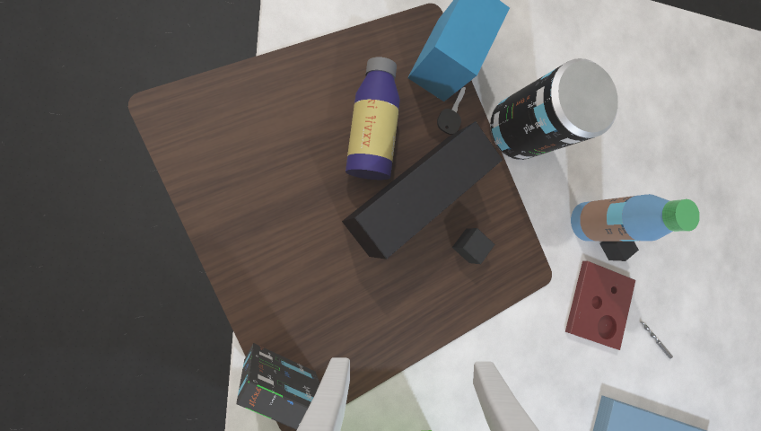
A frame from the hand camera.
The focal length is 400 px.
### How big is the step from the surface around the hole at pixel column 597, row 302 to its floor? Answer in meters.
0.005

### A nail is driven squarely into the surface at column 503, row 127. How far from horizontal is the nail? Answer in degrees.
0

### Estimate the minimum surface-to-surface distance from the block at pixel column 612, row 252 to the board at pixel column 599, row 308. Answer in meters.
0.013

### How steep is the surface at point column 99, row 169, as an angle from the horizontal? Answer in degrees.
0

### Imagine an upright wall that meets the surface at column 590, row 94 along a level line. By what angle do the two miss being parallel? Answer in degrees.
90

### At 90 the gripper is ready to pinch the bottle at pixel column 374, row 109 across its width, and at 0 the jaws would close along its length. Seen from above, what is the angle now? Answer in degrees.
84

